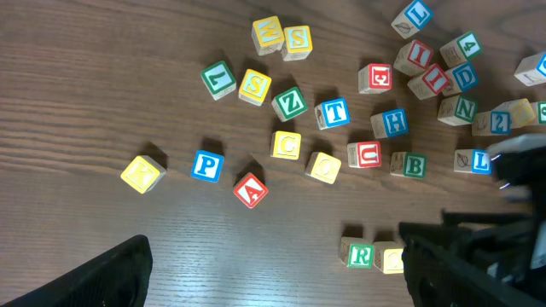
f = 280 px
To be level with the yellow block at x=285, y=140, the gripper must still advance 0.22 metres.
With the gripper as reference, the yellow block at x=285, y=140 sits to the right.
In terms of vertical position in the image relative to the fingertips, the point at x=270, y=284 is further down.
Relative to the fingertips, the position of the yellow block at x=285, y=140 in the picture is higher.
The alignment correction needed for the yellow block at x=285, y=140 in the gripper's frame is 0.01 metres to the right and 0.05 metres down.
